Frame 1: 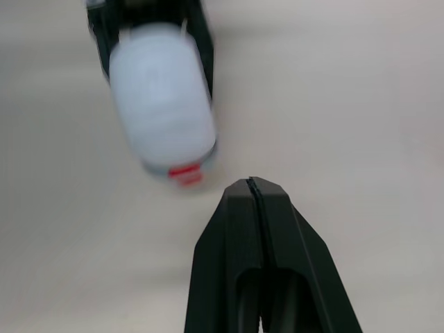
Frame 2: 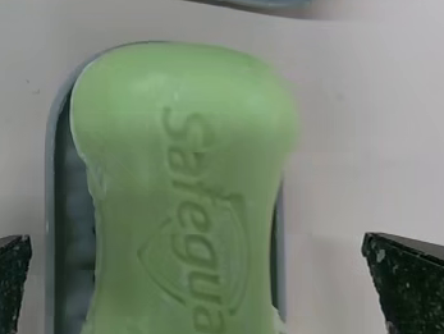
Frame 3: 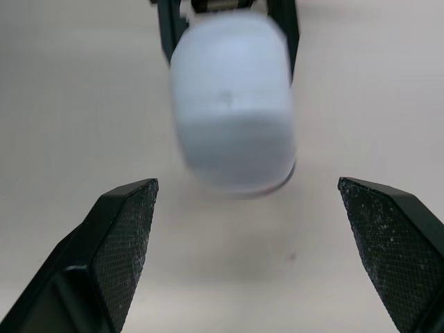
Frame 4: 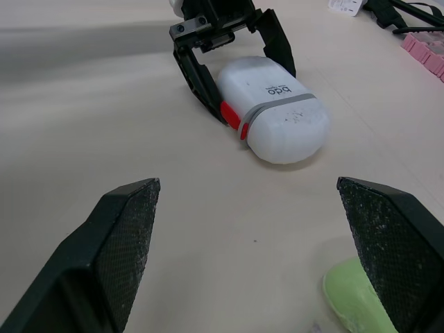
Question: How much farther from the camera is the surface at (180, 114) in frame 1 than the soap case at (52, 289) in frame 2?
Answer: 27 millimetres

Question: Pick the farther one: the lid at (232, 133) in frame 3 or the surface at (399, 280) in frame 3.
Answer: The lid at (232, 133) in frame 3

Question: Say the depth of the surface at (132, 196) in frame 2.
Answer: Approx. 91 millimetres

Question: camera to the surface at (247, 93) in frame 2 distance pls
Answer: Approx. 100 millimetres

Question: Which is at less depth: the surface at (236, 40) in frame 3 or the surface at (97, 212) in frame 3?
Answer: The surface at (97, 212) in frame 3

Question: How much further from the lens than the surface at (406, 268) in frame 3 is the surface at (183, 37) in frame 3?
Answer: Approx. 55 millimetres

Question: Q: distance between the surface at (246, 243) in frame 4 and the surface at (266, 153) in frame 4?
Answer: Approx. 70 millimetres

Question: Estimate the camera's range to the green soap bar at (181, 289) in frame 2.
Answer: Approx. 89 millimetres

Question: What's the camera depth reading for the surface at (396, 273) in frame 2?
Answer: Approx. 94 millimetres

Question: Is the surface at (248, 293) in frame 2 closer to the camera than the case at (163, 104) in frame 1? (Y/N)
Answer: Y

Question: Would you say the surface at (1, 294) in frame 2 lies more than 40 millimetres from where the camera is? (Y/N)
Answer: Y

